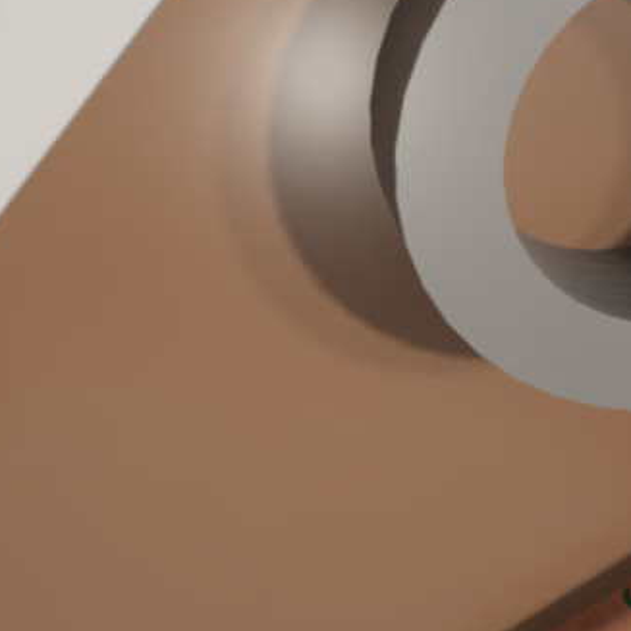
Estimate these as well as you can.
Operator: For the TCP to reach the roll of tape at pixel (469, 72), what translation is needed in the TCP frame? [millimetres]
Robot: right by 10, up by 68, back by 10
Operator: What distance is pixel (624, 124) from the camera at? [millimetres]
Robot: 95
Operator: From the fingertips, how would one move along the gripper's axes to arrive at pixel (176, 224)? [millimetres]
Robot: left by 16, up by 48, forward by 9
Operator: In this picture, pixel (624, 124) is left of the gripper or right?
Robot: right
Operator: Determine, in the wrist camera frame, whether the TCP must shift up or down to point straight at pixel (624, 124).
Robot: up
